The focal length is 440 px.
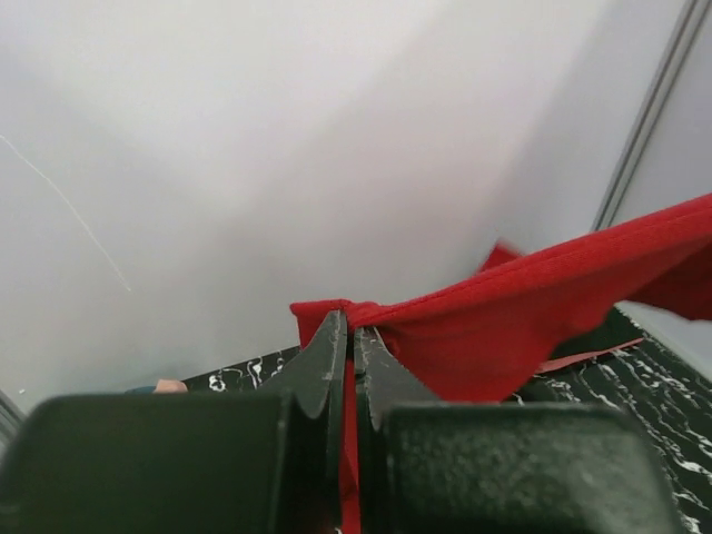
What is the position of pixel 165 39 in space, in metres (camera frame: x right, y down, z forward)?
(-0.209, -0.251, 0.466)

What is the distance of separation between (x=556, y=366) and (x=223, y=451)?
860mm

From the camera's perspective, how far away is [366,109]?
0.61 metres

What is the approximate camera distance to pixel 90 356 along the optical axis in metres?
0.68

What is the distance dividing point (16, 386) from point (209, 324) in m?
0.30

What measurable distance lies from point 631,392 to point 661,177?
1.394 ft

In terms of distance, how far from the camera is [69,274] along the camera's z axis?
0.58m

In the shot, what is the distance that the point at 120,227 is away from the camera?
573mm

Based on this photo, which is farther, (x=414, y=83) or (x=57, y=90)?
(x=414, y=83)

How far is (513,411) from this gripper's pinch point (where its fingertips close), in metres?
0.12

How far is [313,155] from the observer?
2.032 ft

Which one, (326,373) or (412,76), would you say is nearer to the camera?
(326,373)

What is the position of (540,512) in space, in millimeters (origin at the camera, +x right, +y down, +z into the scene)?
(13, 17, 30)

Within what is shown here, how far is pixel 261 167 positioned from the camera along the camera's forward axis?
1.966 feet

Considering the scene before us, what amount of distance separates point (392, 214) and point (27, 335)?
58.0cm

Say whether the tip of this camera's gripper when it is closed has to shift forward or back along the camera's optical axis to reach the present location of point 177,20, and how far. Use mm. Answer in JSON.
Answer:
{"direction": "forward", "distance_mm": 310}

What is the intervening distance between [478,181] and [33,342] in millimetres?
754

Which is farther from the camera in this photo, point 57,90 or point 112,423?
point 57,90

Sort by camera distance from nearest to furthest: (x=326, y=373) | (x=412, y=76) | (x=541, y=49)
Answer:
(x=326, y=373)
(x=412, y=76)
(x=541, y=49)

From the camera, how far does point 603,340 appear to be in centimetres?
82.9

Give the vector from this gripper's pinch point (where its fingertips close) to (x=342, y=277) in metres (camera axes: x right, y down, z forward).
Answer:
(-0.026, -0.007, 0.641)

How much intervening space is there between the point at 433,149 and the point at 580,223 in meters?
0.48

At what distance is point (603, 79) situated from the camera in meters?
0.74

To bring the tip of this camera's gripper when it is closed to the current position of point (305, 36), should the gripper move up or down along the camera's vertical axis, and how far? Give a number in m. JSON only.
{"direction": "up", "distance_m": 0.302}

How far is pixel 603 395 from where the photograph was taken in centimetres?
76.0

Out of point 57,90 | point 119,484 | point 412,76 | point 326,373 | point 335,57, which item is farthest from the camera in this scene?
point 412,76

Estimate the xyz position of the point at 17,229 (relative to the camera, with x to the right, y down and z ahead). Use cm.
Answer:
(-41.5, -5.0, 52.3)
